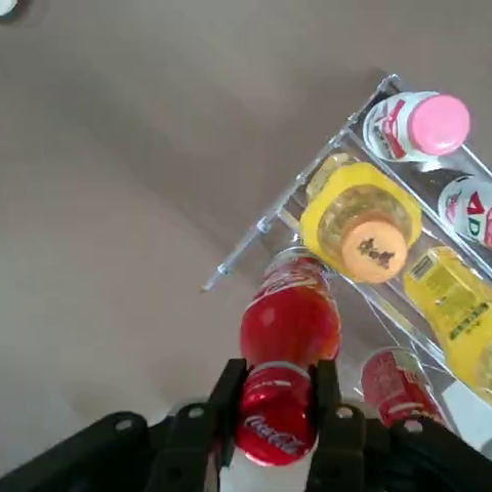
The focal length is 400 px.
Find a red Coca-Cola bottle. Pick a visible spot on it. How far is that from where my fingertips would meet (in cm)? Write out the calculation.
Where the fingertips would meet: at (283, 380), depth: about 15.6 cm
Red Coca-Cola bottle: at (292, 325), depth: about 17.1 cm
Ahead = object depth - fingertip depth = 17.1 - 15.6 = 1.5 cm
Right of the fingertips: about 0.3 cm
Down from the fingertips: about -1.9 cm
Straight-line distance = sqrt(ahead^2 + right^2 + down^2) = sqrt(1.5^2 + 0.3^2 + (-1.9)^2) = 2.4 cm
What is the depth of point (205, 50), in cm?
44.0
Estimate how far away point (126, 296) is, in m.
0.520
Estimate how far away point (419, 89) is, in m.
0.441
